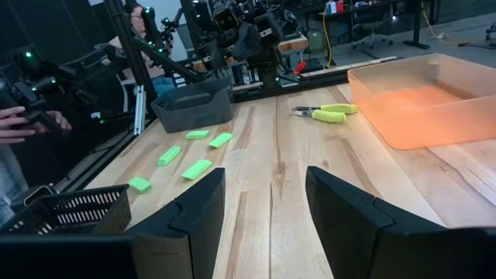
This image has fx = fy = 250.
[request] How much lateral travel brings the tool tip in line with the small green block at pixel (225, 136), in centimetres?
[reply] left: 6.0
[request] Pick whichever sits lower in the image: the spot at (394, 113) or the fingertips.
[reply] the fingertips
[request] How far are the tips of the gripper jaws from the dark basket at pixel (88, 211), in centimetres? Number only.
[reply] 36.5
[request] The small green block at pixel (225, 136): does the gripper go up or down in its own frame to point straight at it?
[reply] down
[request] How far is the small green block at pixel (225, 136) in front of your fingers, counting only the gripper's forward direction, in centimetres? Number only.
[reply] 41.8
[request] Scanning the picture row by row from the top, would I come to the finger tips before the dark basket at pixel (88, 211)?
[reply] yes
